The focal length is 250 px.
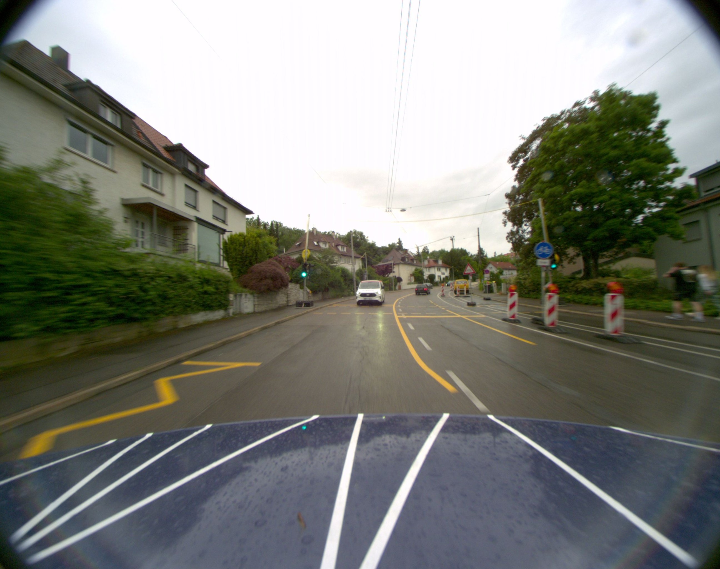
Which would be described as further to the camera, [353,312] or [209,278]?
[353,312]

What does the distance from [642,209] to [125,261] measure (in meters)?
21.2

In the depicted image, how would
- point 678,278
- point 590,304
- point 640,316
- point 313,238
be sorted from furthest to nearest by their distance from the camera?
point 313,238 > point 590,304 > point 640,316 > point 678,278

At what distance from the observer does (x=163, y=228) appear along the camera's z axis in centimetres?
1414

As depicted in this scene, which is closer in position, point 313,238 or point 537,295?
point 537,295

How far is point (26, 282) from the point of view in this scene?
15.5 feet

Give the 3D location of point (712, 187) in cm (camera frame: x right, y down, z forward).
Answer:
(2024, -576, 1457)

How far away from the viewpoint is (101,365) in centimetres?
515

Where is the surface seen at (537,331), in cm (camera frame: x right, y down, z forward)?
(596, 148, 857)

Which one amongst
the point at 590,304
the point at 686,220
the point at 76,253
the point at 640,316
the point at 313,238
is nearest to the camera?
the point at 76,253

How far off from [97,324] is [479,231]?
45117 mm

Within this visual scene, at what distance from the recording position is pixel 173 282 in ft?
26.3

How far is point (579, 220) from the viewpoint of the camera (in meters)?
13.4

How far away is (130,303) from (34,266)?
2013 millimetres

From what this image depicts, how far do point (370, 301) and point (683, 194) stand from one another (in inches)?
691

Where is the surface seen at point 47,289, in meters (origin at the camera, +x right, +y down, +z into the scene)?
(-6.12, 0.05, 4.92)

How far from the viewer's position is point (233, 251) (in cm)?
1481

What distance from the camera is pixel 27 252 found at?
15.8ft

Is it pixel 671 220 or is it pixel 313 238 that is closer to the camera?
pixel 671 220

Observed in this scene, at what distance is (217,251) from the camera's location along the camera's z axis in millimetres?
16509

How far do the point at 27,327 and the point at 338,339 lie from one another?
6434 millimetres

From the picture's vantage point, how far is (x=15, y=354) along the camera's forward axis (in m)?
4.59

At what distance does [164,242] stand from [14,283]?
883 cm
